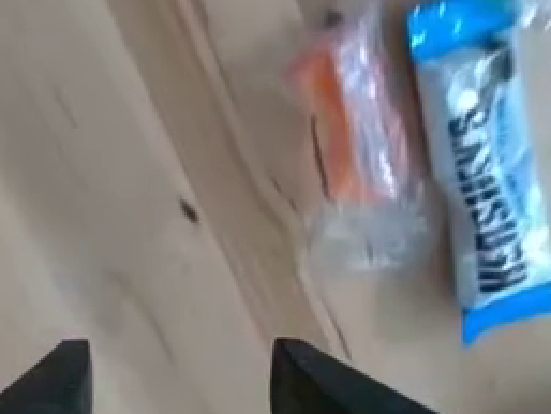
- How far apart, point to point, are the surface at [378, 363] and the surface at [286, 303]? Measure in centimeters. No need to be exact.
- 4cm.
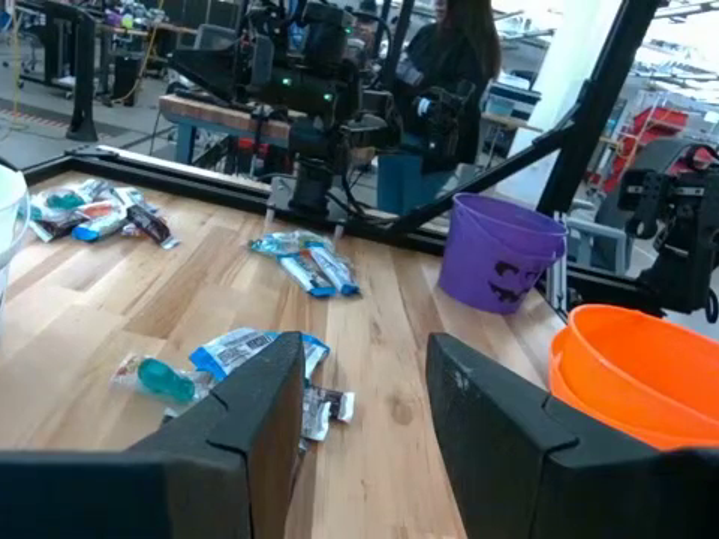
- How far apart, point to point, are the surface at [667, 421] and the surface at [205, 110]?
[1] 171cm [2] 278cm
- 1
